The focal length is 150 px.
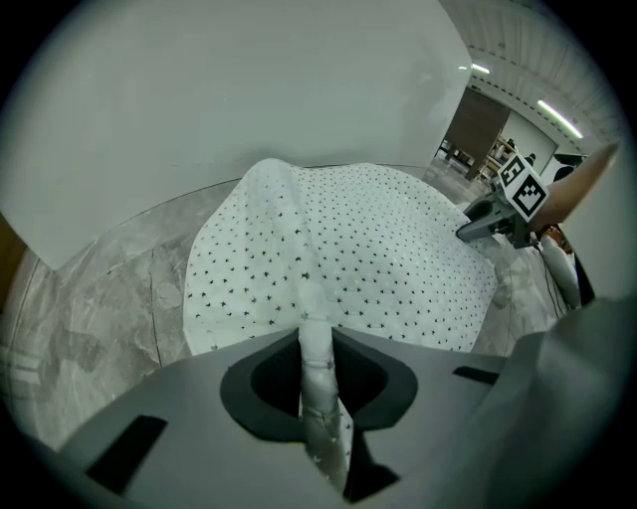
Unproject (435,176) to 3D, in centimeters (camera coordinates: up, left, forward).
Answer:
(35.8, -54.4, 51.7)

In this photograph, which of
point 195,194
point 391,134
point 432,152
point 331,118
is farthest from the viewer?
point 432,152

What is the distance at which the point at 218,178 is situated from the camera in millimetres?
230

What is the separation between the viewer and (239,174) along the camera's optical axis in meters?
0.249

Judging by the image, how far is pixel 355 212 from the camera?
19.8cm

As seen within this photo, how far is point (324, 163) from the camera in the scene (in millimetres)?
333

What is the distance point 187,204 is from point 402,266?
0.315 meters

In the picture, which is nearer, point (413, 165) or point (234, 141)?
point (234, 141)

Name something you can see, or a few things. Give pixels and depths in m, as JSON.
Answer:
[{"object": "bath mat", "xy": [378, 249], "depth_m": 0.163}]

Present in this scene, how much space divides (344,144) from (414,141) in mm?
330

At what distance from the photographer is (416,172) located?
47.2 cm

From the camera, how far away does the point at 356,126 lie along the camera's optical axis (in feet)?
0.928

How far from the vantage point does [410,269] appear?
154 millimetres

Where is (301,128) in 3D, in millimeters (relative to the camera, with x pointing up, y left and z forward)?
(246, 24, 237)

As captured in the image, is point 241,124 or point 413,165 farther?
point 413,165

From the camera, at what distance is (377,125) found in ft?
0.985

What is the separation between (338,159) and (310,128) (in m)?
0.120

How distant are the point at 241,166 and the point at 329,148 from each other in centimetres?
20.2
